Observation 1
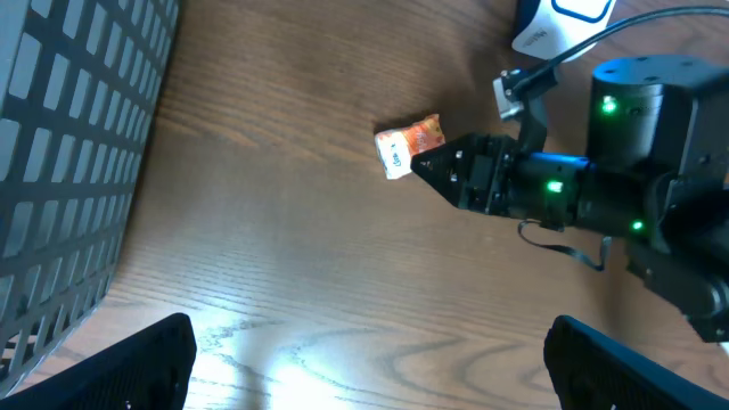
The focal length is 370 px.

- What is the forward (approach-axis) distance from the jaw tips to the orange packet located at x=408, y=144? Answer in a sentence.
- Along where the gripper points, the separation between its tips and the orange packet located at x=408, y=144 is 31.5 centimetres.
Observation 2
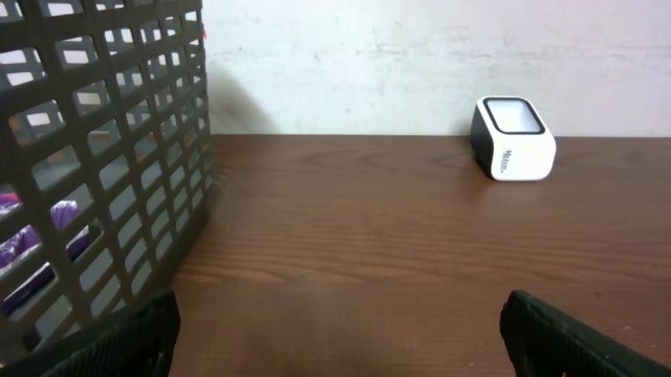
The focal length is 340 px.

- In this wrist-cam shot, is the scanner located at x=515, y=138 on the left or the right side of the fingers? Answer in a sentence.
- The side of the gripper that the scanner located at x=515, y=138 is on is the right.
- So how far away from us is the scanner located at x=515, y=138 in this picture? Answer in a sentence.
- Looking through the camera, the scanner located at x=515, y=138 is about 45.5 centimetres away.
